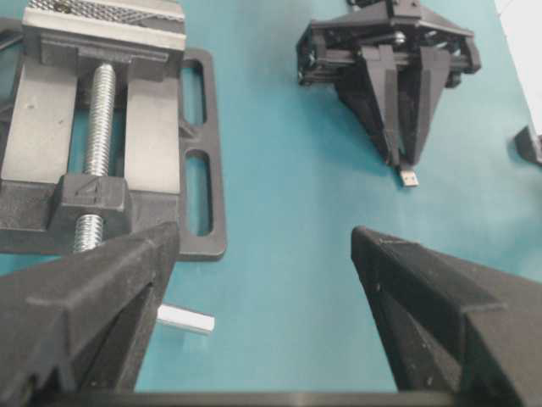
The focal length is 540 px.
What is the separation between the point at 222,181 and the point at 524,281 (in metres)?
0.281

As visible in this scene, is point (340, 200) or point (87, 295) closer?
point (87, 295)

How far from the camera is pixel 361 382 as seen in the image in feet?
1.089

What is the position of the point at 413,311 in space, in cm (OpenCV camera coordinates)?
(3.4, 2.5, 12.2)

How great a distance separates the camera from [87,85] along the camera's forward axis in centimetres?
36.4

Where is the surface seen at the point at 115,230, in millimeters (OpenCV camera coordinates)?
(-83, 17, 302)

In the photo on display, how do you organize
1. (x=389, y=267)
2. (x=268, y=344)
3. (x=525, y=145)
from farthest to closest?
(x=525, y=145) → (x=268, y=344) → (x=389, y=267)

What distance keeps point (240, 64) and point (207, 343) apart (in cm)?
24.7

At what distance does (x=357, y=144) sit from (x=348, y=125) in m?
0.021

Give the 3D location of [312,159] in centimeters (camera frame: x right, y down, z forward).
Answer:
(3.9, -3.2, 42.4)

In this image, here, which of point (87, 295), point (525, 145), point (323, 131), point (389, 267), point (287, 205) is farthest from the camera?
point (525, 145)

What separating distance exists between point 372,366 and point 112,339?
0.809ft

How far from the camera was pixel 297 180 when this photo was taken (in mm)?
408

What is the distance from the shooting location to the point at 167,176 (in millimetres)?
338

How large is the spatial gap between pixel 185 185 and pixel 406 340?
0.253 m

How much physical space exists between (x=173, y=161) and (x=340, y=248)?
0.133m

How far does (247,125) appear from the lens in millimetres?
424

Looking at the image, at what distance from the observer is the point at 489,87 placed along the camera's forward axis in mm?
558

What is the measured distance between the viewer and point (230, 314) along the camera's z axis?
331 mm

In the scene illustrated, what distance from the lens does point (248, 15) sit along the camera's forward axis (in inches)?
19.74

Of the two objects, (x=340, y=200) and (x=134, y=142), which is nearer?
(x=134, y=142)

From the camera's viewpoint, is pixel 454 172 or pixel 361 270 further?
pixel 454 172

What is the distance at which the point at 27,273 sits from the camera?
10.3 cm
